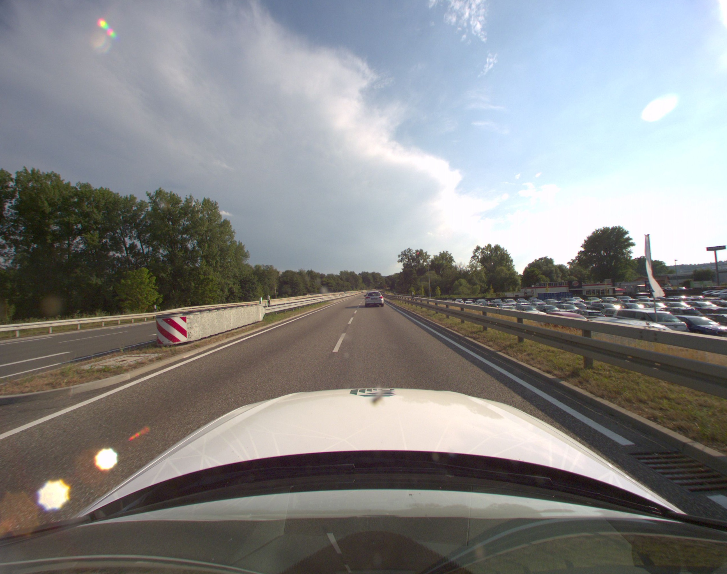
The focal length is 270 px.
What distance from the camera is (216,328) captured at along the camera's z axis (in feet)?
29.8

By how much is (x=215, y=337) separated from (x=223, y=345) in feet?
5.33

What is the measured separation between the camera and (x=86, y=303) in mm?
68603

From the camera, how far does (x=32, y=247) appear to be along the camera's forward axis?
74.7m

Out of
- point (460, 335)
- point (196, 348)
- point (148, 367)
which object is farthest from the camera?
point (460, 335)

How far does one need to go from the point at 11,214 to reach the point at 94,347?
102 meters

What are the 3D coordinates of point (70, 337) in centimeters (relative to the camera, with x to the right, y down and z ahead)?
(-1602, 276, 1462)

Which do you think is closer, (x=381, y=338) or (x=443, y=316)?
(x=381, y=338)

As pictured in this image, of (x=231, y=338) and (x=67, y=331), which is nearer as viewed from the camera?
(x=231, y=338)

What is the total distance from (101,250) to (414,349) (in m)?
98.2

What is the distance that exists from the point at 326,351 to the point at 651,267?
22535mm

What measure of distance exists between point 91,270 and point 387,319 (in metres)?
91.4

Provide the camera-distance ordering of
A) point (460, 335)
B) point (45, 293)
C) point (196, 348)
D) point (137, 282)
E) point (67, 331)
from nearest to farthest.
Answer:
point (196, 348)
point (460, 335)
point (67, 331)
point (137, 282)
point (45, 293)

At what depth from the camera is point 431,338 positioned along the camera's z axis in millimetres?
8687

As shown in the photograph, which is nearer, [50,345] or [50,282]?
[50,345]

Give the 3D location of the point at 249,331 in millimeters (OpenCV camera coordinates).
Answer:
(-4776, 1825, 10892)

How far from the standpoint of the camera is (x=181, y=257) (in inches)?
2976

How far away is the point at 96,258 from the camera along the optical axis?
73.2m

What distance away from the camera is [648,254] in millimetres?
17463

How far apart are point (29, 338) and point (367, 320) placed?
1841 cm

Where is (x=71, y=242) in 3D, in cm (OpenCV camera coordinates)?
(-7382, -1064, 6754)

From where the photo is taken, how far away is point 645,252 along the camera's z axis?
17.1m

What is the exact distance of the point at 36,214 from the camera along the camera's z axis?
64.0 meters
